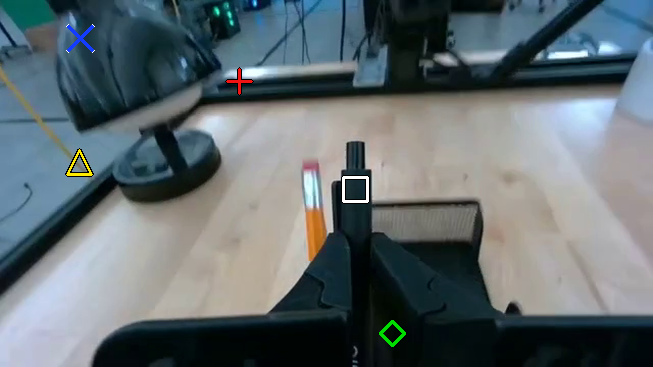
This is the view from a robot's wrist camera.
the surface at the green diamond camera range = 2.9 inches
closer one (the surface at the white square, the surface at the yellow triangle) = The surface at the white square
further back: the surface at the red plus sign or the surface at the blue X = The surface at the red plus sign
